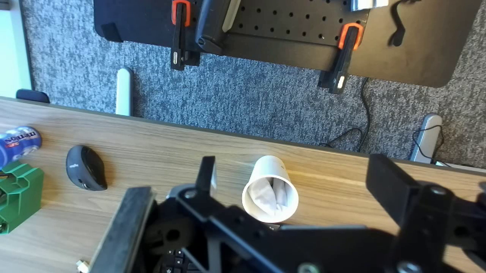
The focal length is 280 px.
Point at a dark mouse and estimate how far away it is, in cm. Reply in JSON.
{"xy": [85, 166], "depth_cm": 54.5}
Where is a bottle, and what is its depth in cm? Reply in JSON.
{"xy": [21, 140], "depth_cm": 53.6}
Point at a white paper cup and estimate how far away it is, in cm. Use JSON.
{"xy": [269, 169], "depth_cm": 46.8}
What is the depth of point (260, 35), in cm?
44.7
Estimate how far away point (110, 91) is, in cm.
131.1
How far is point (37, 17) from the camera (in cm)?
123.5
